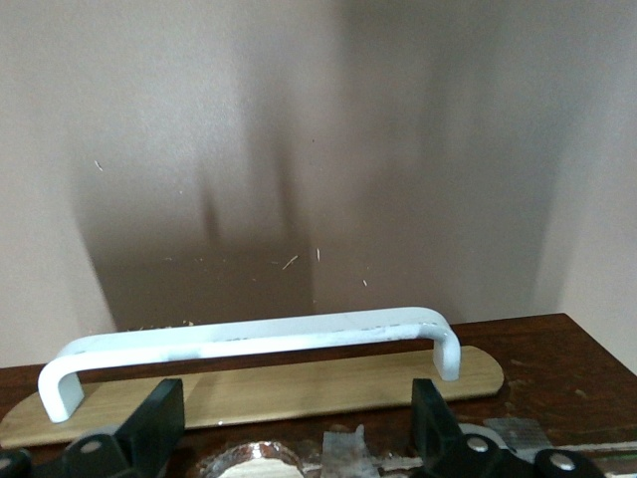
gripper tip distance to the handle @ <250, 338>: 1.3 inches
